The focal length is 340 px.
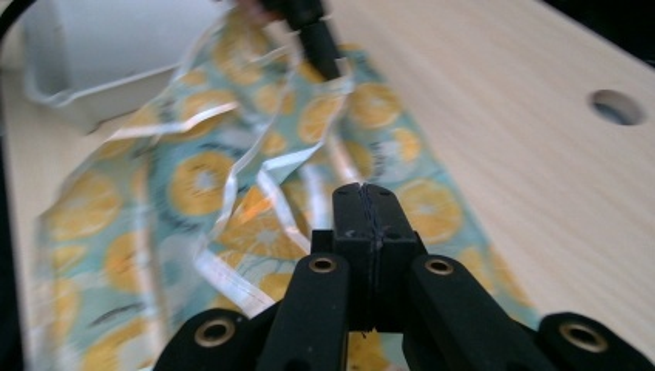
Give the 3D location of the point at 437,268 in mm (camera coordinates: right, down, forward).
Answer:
(23, 18, 71)

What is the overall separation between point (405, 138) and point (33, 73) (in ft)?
1.069

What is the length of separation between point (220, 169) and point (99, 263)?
0.106 m

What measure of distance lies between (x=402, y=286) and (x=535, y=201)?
9.65 inches

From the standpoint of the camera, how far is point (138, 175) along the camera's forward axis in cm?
25.4

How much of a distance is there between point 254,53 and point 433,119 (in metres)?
0.171

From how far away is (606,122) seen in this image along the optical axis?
31.6 cm

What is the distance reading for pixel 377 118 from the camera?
29.5 cm

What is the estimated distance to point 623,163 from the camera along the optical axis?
0.291 m

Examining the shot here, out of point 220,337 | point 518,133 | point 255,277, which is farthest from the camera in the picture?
point 518,133

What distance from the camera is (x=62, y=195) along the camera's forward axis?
0.261m

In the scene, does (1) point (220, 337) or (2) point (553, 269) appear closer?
(1) point (220, 337)

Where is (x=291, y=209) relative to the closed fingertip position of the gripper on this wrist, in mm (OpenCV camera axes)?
(-34, 10, 123)

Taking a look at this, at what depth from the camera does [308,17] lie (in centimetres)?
23.1

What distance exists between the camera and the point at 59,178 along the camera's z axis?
0.278 meters

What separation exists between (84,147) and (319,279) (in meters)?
0.316

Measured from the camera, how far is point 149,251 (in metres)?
0.236

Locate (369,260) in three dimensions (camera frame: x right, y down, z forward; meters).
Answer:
(0.010, 0.017, 0.077)

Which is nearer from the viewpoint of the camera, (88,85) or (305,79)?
(305,79)

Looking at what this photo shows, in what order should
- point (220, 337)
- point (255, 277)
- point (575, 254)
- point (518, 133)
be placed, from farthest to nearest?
point (518, 133) > point (575, 254) > point (255, 277) > point (220, 337)

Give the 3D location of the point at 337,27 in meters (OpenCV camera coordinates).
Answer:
(0.012, -0.185, 0.391)

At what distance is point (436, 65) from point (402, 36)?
2.26 inches

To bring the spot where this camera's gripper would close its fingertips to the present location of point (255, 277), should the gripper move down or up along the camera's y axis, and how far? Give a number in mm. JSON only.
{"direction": "down", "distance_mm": 51}

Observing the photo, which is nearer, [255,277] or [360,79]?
[255,277]

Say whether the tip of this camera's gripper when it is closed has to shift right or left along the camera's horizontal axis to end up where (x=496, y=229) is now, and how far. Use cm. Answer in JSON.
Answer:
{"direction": "right", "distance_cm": 12.1}

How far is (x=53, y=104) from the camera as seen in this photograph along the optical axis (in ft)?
0.882

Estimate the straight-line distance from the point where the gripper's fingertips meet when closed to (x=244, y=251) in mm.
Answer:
130
